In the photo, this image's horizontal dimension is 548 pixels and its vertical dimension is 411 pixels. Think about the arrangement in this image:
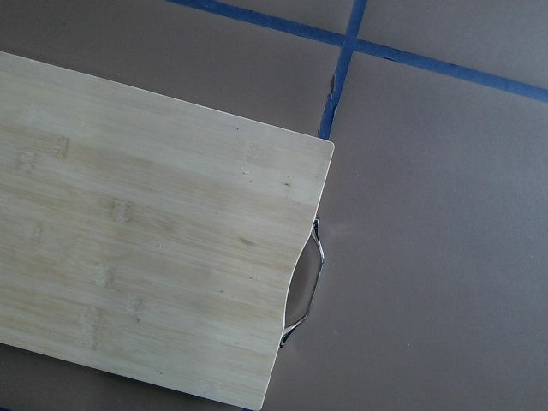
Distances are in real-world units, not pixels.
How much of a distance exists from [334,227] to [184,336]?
16.1cm

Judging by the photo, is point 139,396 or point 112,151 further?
point 139,396

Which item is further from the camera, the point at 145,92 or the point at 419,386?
the point at 419,386

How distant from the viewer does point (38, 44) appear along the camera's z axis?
0.34 metres

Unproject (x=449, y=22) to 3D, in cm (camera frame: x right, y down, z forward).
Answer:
(14.7, -15.4, 33.4)

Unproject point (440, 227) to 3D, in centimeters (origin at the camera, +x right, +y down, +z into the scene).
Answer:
(14.4, 2.0, 34.5)

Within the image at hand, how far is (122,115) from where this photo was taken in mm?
330

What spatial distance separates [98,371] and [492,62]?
437 mm

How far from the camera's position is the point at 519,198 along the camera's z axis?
1.127ft

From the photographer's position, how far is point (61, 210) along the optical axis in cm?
33.5

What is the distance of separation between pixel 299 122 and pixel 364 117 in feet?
0.18

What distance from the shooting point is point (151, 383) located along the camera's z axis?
1.159 feet

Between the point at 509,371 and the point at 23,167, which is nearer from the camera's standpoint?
the point at 23,167

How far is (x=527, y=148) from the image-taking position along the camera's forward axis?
0.34 m

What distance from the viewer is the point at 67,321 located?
13.52 inches

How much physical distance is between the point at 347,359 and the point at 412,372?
5.9 centimetres

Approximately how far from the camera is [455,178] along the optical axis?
343 mm

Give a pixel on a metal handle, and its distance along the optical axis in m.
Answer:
(305, 287), 0.349 m
